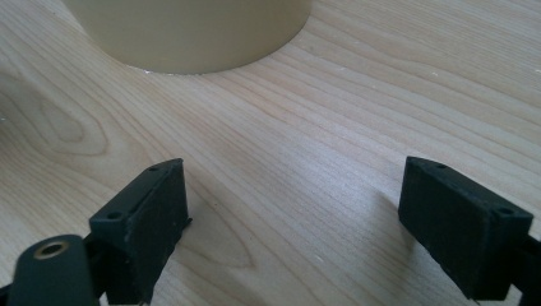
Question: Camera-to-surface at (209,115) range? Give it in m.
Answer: Approximately 0.122 m

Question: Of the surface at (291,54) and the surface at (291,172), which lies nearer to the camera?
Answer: The surface at (291,172)

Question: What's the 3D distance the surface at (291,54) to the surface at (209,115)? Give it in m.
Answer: Approximately 0.054 m

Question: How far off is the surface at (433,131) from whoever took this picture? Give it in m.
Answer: Approximately 0.119 m

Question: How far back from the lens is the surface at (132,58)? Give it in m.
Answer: Approximately 0.129 m

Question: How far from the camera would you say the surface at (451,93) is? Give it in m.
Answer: Approximately 0.130 m

